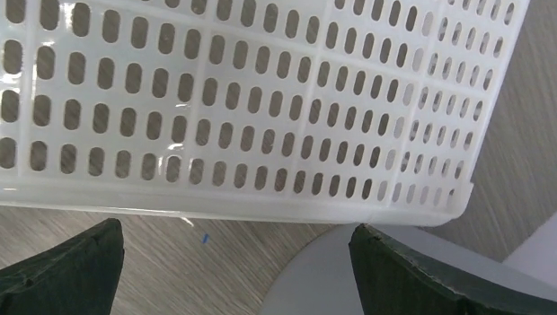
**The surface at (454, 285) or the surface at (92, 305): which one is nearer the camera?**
The surface at (454, 285)

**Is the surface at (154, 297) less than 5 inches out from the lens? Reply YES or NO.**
NO

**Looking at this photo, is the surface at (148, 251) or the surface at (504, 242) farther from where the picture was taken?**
The surface at (504, 242)

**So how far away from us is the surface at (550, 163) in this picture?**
About 16.3 inches

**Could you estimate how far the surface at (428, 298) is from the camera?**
About 3.5 inches

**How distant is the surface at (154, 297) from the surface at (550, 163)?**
About 15.8 inches

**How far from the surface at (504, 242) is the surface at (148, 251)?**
About 14.2 inches

